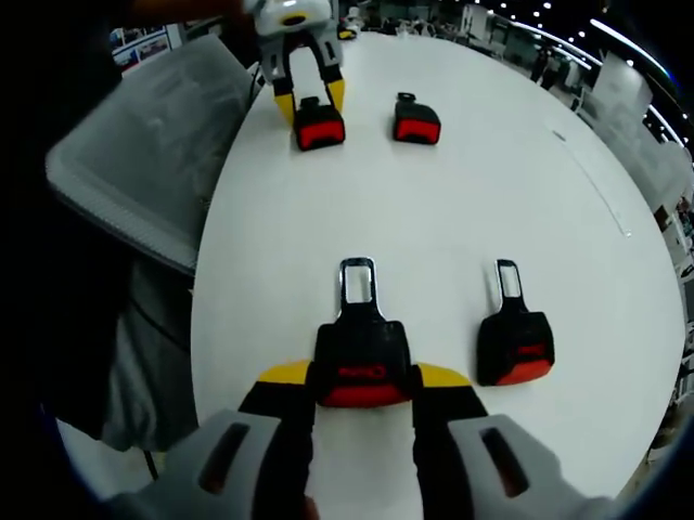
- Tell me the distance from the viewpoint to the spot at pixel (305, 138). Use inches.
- Somewhere near 7.8 in.
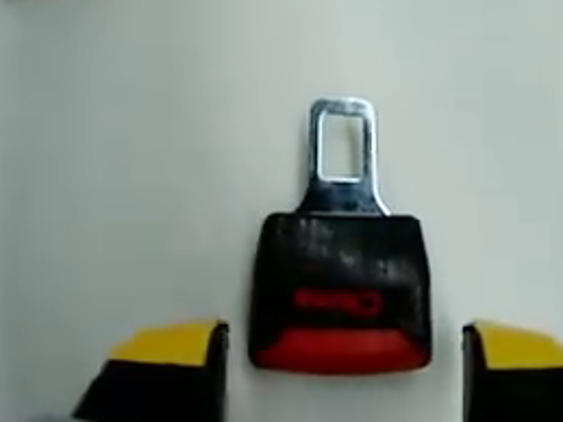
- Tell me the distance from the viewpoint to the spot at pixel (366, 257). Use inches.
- Somewhere near 4.7 in.
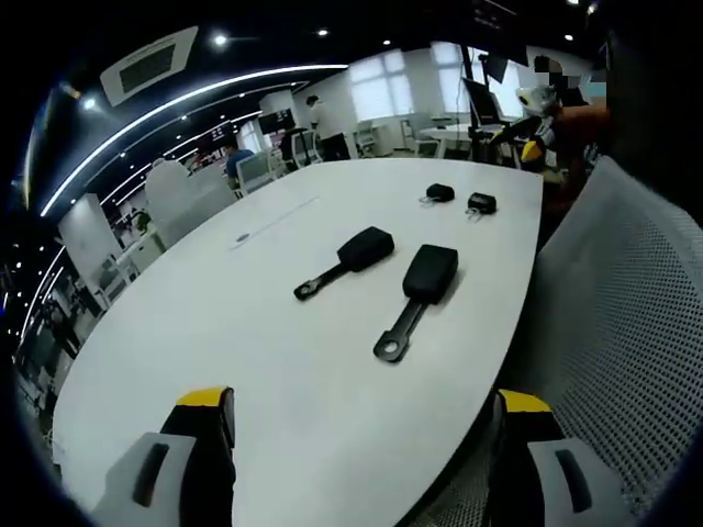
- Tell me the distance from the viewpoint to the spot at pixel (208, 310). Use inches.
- Somewhere near 13.4 in.
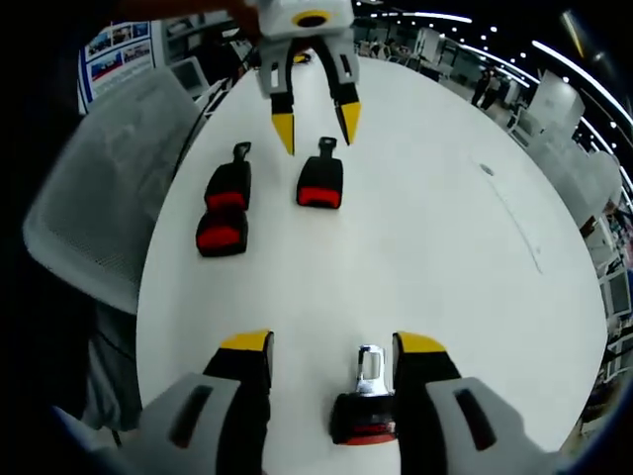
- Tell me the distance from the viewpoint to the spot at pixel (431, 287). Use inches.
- Somewhere near 7.6 in.
